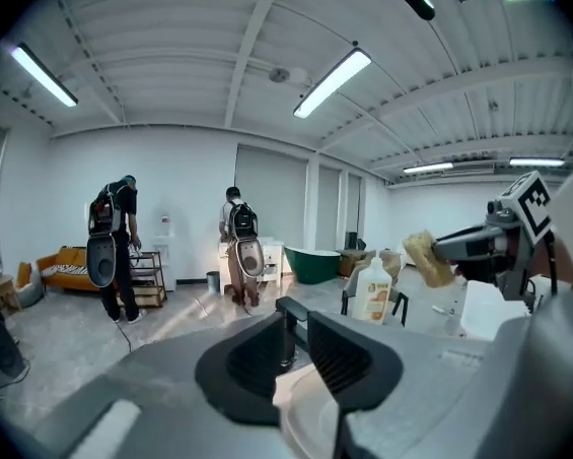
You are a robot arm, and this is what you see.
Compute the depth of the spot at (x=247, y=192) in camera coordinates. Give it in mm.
2733 mm.

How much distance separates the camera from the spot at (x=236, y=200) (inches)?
75.2 in.

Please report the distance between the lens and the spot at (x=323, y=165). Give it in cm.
327.4 cm.

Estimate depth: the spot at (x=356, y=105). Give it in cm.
146.5 cm.

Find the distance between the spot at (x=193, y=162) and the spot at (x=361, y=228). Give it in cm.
404.2 cm.

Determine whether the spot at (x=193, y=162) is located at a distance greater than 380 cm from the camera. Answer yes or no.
No.

